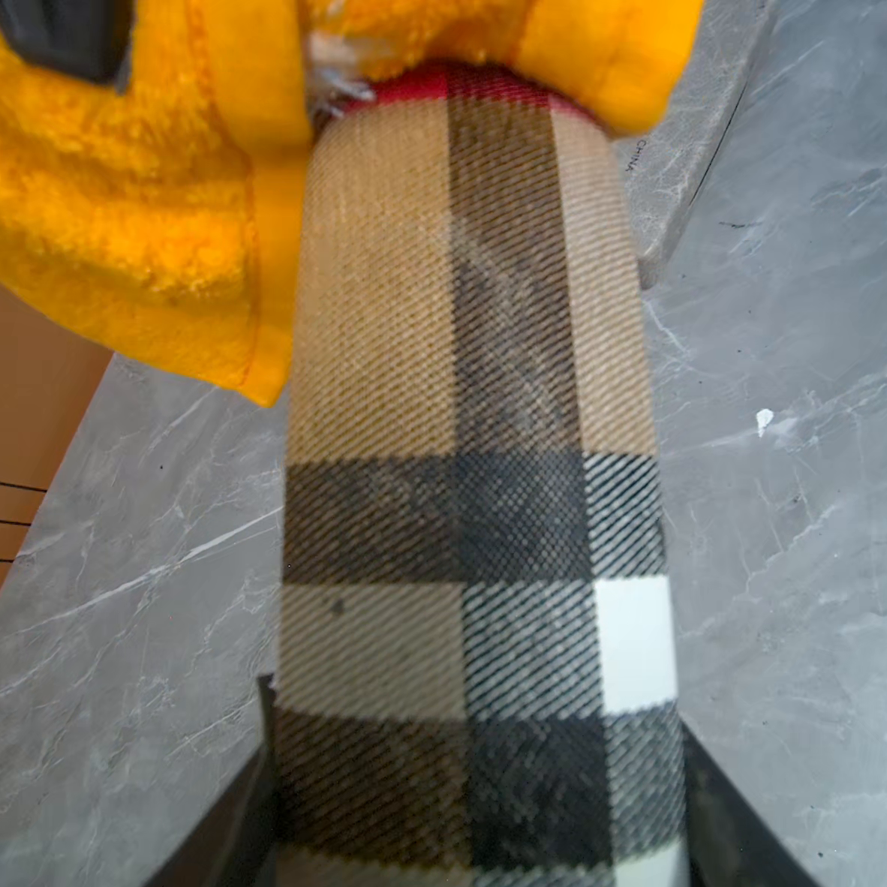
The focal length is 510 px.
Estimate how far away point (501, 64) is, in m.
0.079
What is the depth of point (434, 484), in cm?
6.7
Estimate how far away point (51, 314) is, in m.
0.109
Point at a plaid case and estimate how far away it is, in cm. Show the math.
Pixel: (464, 391)
Edge pixels: (283, 486), (658, 481)
Span in the image = √((658 - 283)² + (486 - 481)²) = 375 px
Real span ≈ 5.4 cm
Distance from the camera = focal length × real span / span in the image = 510 × 5.4 / 375 = 7.3 cm
